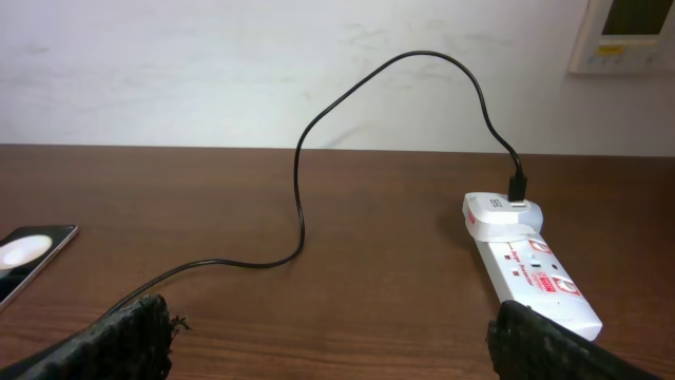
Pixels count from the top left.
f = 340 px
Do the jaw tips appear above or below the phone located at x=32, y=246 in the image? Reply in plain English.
In the image, the jaw tips are below the phone located at x=32, y=246.
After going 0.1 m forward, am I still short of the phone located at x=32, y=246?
yes
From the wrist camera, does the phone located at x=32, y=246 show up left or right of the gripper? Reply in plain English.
To grasp the phone located at x=32, y=246, the jaws have to slide left.
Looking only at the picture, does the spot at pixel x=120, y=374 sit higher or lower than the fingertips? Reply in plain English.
The spot at pixel x=120, y=374 is lower in the picture.
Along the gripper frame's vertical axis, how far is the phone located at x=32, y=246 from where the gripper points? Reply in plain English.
In the tool frame, the vertical correction needed to align with the phone located at x=32, y=246 is 0.145 m down.
